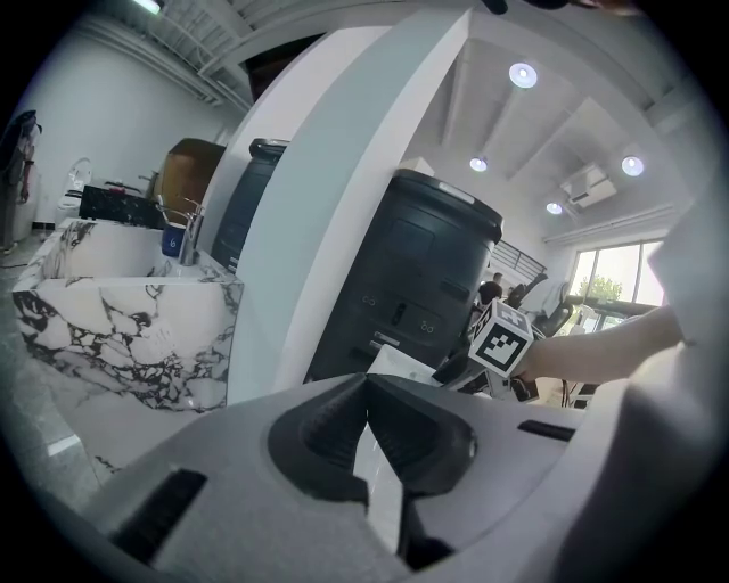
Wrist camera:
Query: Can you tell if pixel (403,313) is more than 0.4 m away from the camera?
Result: yep
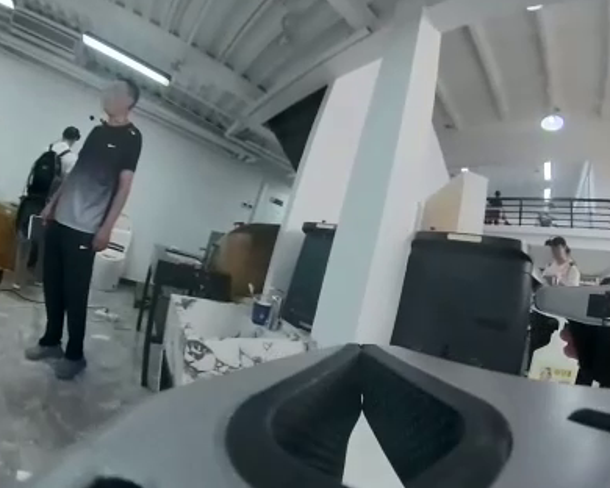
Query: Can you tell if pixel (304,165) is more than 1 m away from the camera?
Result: yep
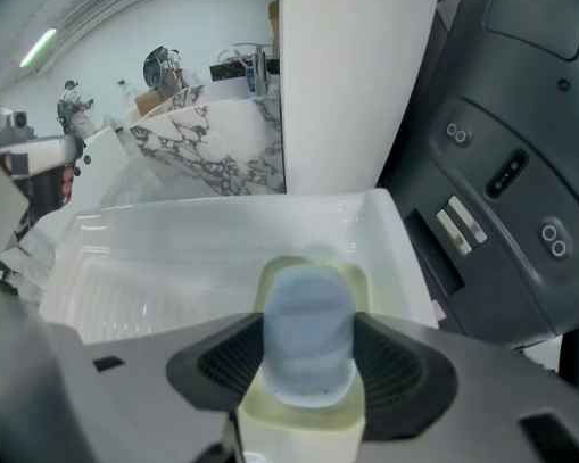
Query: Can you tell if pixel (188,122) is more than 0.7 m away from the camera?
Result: nope
